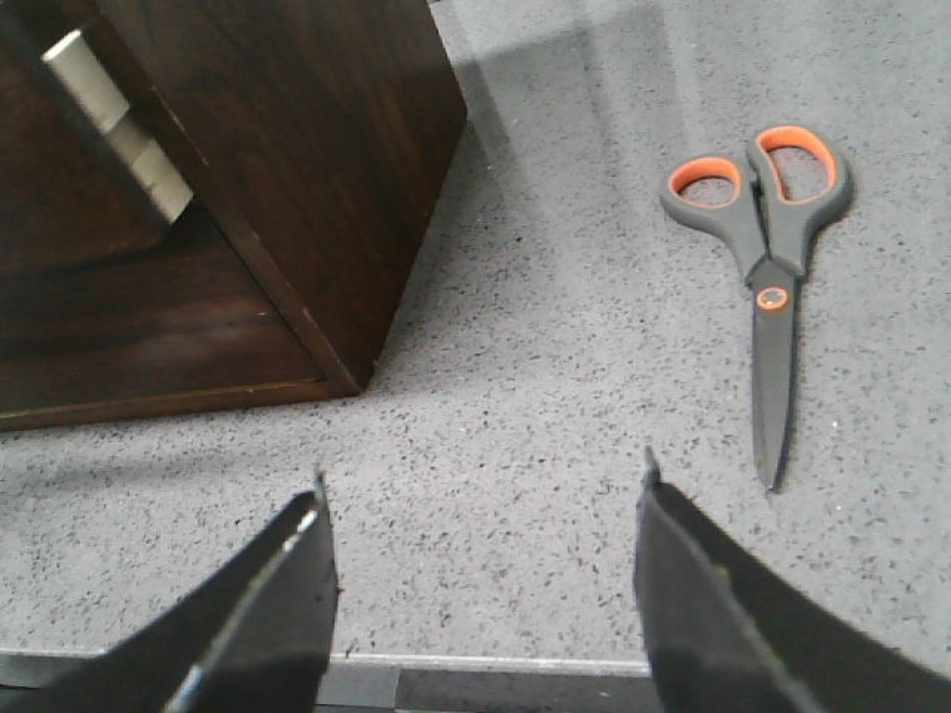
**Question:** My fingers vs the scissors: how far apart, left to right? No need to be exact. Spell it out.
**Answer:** Right: one hundred twenty-three millimetres.

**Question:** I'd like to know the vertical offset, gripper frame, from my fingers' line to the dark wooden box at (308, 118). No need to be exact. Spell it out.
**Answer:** Up: fifty-one millimetres.

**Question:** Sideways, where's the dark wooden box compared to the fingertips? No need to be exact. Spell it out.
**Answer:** Left: sixty-nine millimetres.

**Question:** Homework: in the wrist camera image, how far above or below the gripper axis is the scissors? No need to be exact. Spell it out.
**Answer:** Up: seven millimetres.

